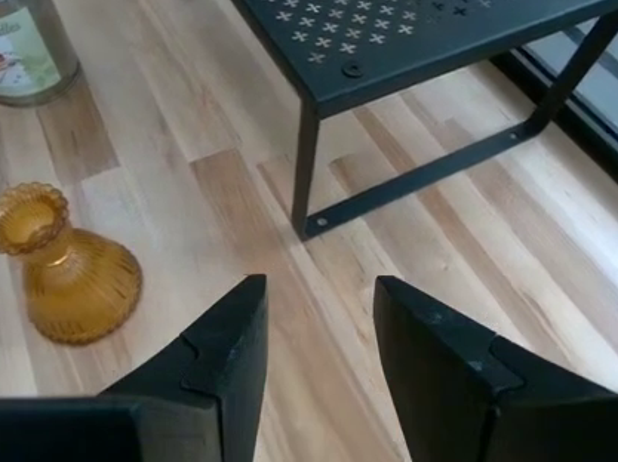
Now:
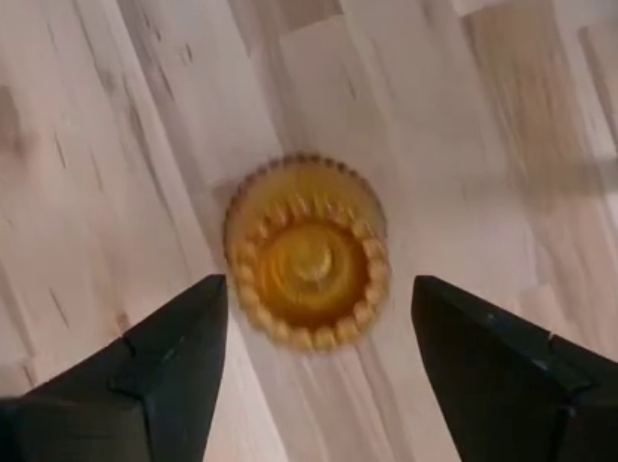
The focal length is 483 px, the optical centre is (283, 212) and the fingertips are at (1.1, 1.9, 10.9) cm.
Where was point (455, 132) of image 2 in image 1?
[188, 219]
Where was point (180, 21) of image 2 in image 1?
[21, 177]
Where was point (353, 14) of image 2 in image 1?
[126, 166]
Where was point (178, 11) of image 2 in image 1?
[22, 172]
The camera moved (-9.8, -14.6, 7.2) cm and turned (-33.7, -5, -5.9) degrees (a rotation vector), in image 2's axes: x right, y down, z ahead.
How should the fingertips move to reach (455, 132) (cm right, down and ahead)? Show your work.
Match in image 1: (188, 219)
Lens distortion: small
With the camera's turn undone = (188, 219) rotated by (33.7, 5, 5.9) degrees = (235, -108)
Parallax in y = -108 - 132 = -240 px
Pixels from centre = -108 - 212 = -320 px
Depth = (focal length × move down - pixels from centre × move ahead) / parallax = (483 × (-14.6) - (-320) × 7.2) / (-240) = (-7051.8 - (-2304)) / (-240) = -4747.8 / (-240) = 19.8 cm
Right of the camera = (x - centre x) × depth / focal length = (455 - 283) × 19.8 / 483 = 7.1 cm
Down from the camera = (y - centre y) × depth / focal length = (132 - 212) × 19.8 / 483 = -3.3 cm
Offset = (right, down, depth) - fingertips = (7.1, -3.3, 19.8) - (1.1, 1.9, 10.9) = (6.0, -5.2, 8.9) cm
Would closing now pinch that exact spot? no
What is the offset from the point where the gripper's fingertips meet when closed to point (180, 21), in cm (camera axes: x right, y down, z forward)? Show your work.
Match in image 1: (21, 177)
Lens distortion: small
With the camera's turn undone = (21, 177) rotated by (33.7, 5, 5.9) degrees = (34, -187)
Parallax in y = -187 - 21 = -208 px
Pixels from centre = -187 - 212 = -399 px
Depth = (focal length × move down - pixels from centre × move ahead) / parallax = (483 × (-14.6) - (-399) × 7.2) / (-208) = (-7051.8 - (-2872.8)) / (-208) = -4179 / (-208) = 20.1 cm
Right of the camera = (x - centre x) × depth / focal length = (180 - 283) × 20.1 / 483 = -4.3 cm
Down from the camera = (y - centre y) × depth / focal length = (21 - 212) × 20.1 / 483 = -7.9 cm
Offset = (right, down, depth) - fingertips = (-4.3, -7.9, 20.1) - (1.1, 1.9, 10.9) = (-5.4, -9.8, 9.2) cm
Would closing now pinch that exact spot? no
